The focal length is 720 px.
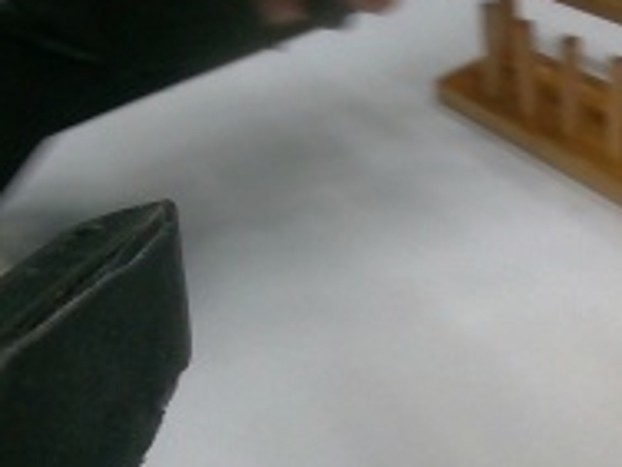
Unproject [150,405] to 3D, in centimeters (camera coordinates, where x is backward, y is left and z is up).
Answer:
(-8.5, 1.7, -1.9)

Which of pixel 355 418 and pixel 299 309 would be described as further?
pixel 299 309

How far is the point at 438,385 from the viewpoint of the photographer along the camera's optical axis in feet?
0.942

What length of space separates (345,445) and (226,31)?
0.177 meters

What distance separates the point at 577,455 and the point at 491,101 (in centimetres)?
21.8

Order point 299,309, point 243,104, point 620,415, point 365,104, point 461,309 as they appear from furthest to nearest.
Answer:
point 243,104
point 365,104
point 299,309
point 461,309
point 620,415

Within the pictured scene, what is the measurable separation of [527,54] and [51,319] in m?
0.330

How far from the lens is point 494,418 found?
0.269m

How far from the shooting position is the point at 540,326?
295mm

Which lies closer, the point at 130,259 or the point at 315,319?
the point at 130,259

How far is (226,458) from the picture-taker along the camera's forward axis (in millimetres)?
290

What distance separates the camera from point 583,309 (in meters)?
0.294

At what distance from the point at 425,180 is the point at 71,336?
328 millimetres

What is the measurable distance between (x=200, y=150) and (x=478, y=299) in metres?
0.217

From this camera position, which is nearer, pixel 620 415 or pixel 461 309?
pixel 620 415

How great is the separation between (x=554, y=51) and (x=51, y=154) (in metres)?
0.333

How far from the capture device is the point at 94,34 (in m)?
0.306

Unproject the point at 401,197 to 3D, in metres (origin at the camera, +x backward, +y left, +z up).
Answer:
(-0.381, -0.049, 0.019)

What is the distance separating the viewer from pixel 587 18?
0.484 m

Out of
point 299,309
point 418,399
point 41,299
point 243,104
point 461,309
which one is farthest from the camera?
point 243,104

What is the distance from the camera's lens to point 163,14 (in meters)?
0.306

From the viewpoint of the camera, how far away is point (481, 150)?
0.395 meters

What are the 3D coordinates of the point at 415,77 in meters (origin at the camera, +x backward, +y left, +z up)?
(-0.471, -0.069, 0.103)
